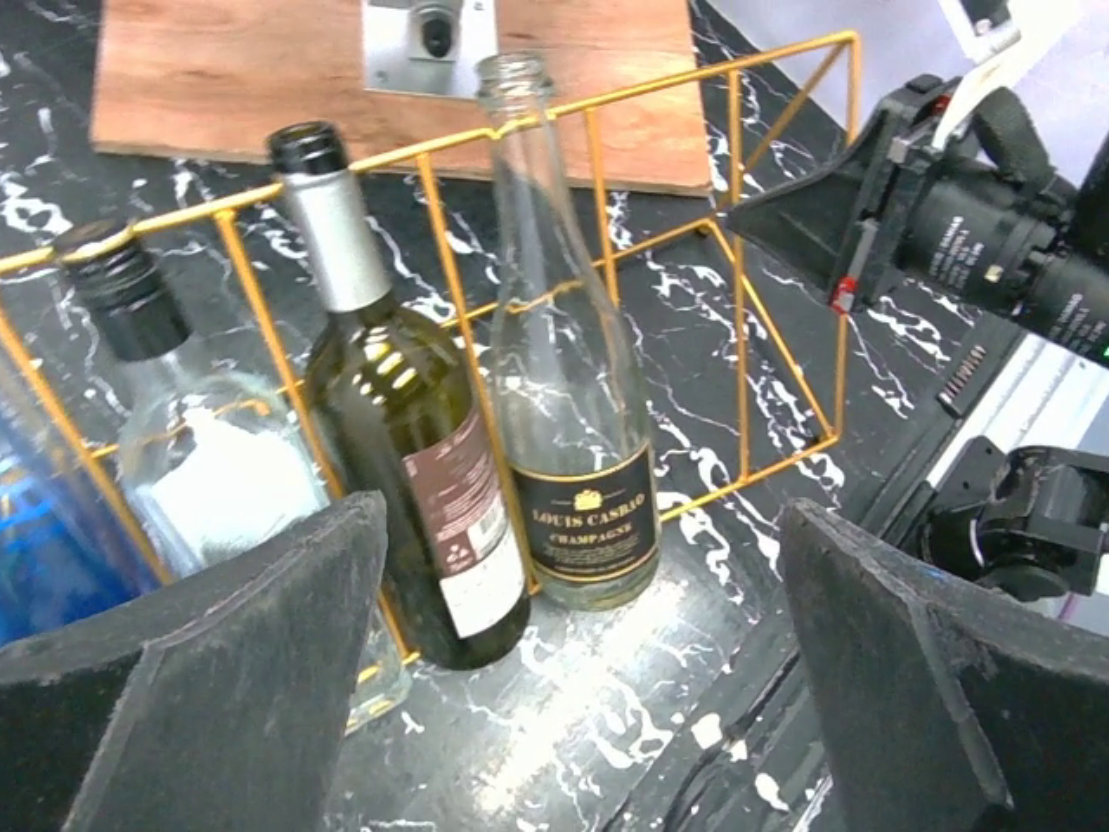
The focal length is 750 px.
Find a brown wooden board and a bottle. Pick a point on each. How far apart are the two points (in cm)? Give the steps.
Brown wooden board: pixel (219, 70), depth ≈ 51.5 cm
Bottle: pixel (387, 380), depth ≈ 31.9 cm
Gap in the image plane ≈ 28.5 cm
Depth gap = 51.5 - 31.9 = 19.6 cm
Distance = √(gap in the image plane² + depth gap²) = √(28.5² + 19.6²) = 34.6 cm
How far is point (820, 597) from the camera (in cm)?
12.4
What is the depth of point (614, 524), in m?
0.39
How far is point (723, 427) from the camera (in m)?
0.56
